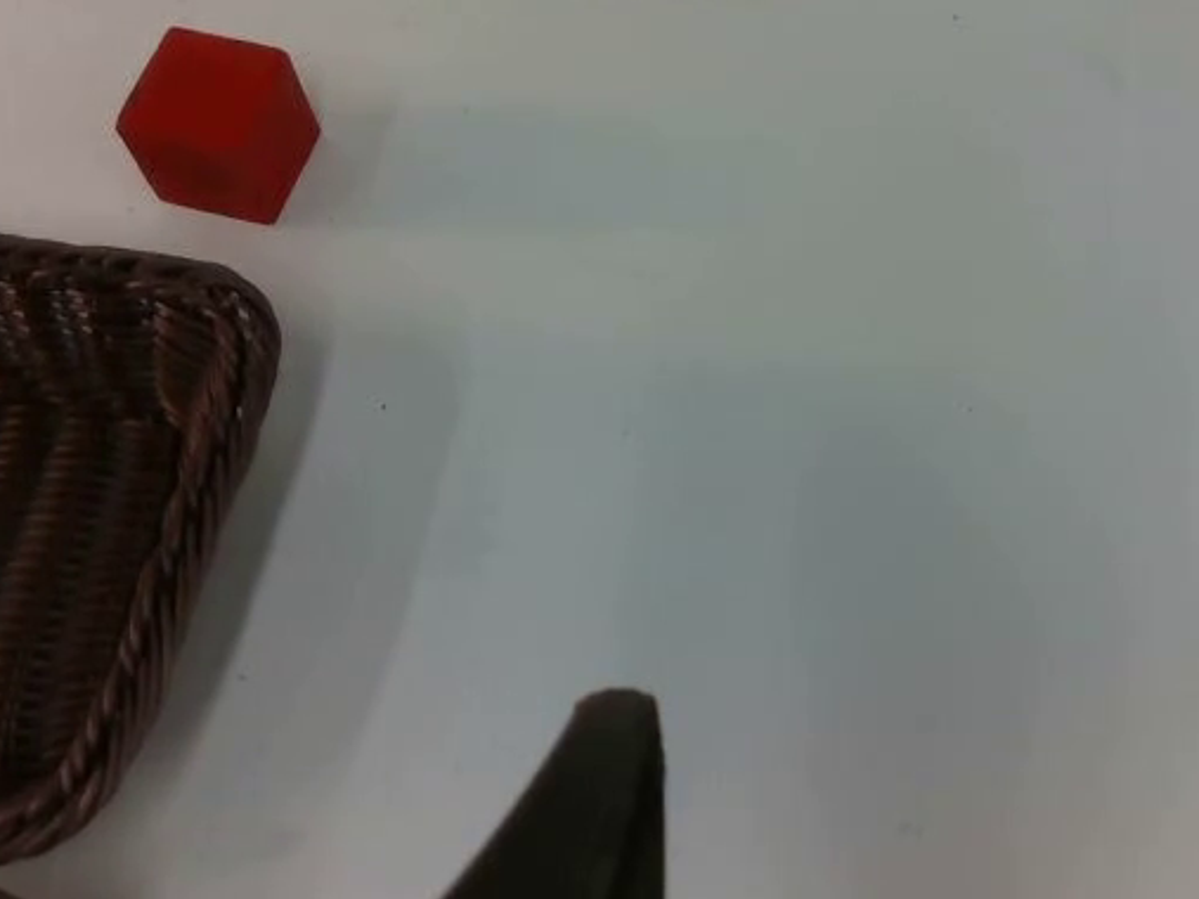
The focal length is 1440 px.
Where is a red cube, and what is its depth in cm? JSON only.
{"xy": [218, 128], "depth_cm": 52.9}
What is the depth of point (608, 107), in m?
0.59
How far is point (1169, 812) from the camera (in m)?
0.45
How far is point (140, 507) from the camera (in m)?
0.49
